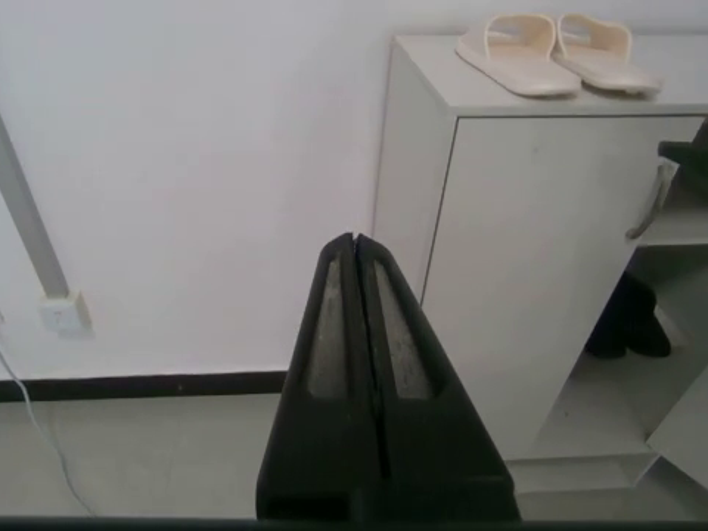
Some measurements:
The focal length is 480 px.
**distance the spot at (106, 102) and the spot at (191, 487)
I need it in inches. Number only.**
23.6

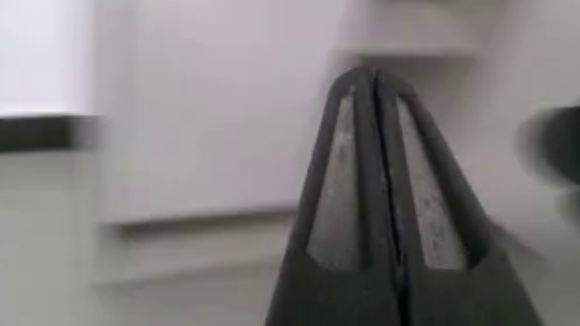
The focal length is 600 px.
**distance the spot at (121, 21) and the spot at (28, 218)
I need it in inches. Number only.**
15.1

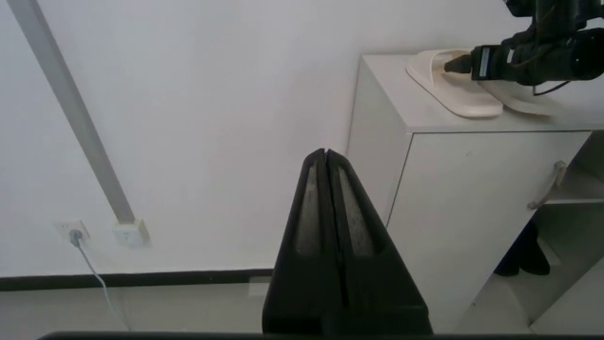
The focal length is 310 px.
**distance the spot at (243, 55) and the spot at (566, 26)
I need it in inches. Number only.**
16.1

